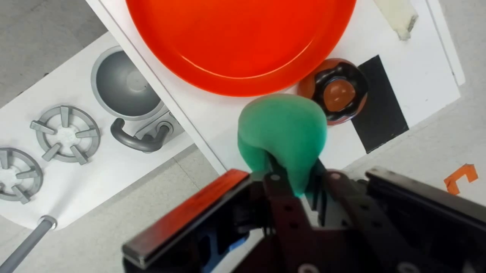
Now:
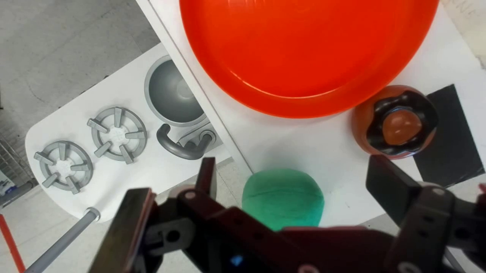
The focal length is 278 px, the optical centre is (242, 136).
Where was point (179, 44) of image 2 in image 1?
[127, 32]
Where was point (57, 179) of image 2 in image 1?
[1, 191]
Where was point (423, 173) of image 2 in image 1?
[361, 134]
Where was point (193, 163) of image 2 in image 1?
[152, 157]
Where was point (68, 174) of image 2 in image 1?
[14, 183]
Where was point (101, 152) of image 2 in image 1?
[50, 155]
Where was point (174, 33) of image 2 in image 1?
[121, 20]
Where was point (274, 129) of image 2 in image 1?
[229, 108]
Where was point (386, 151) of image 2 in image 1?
[328, 118]
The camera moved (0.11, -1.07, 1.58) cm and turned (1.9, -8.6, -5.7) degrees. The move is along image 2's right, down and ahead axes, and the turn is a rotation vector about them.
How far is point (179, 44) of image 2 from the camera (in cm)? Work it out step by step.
In image 1: (127, 32)
Lens distortion: small
Corrected for the turn = (127, 32) rotated by (-1.9, 8.6, 5.7) degrees = (184, 39)
Parallax in x = 184 − 179 = 5 px, too small to triangulate
Depth ≈ 23.5 cm
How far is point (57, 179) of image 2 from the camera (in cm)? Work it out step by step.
In image 1: (1, 191)
Lens distortion: small
Corrected for the turn = (1, 191) rotated by (-1.9, 8.6, 5.7) degrees = (61, 174)
Parallax in y = 174 − 179 = -5 px, too small to triangulate
Depth ≈ 70.0 cm
